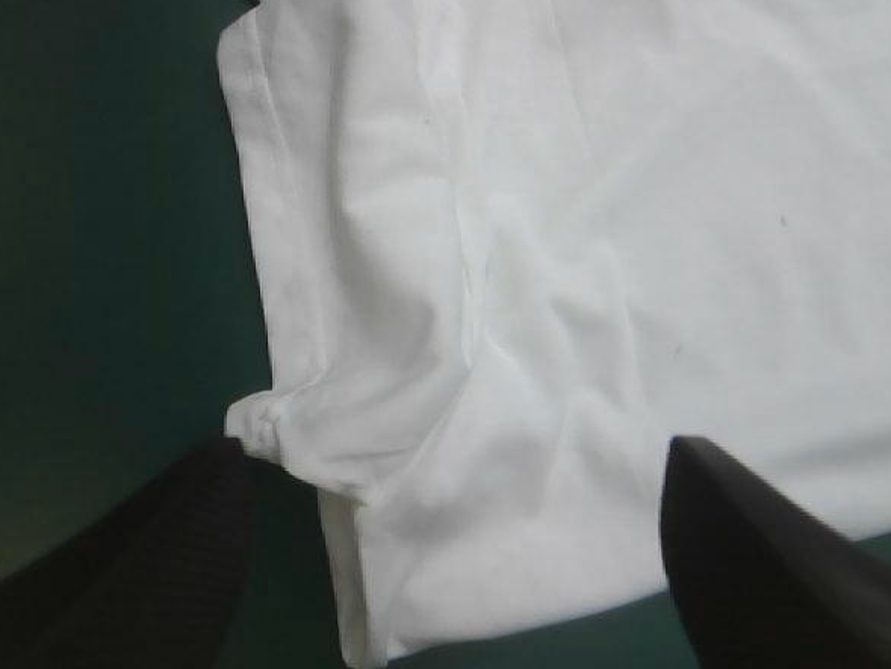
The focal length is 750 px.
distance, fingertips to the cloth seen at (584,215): 20cm.
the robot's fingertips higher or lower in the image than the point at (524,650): Higher.
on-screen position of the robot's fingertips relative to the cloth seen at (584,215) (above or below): Below.
